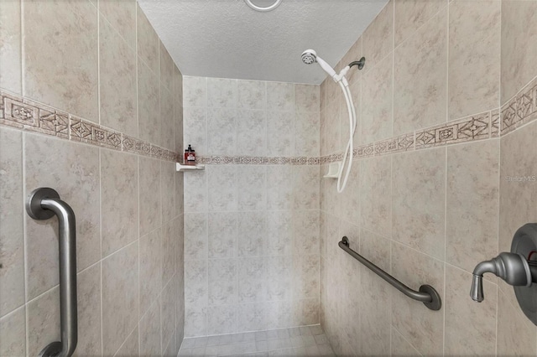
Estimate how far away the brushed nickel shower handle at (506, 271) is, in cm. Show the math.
Endpoints: (470, 286), (531, 266)
Actual size ≈ 11.0 cm
Size in the image = √((531 - 470)² + (286 - 266)²) = 64 px
Focal length ≈ 190 px
Distance = focal length · actual size / size in the image = 190 · 11.0 / 64 = 32.7 cm
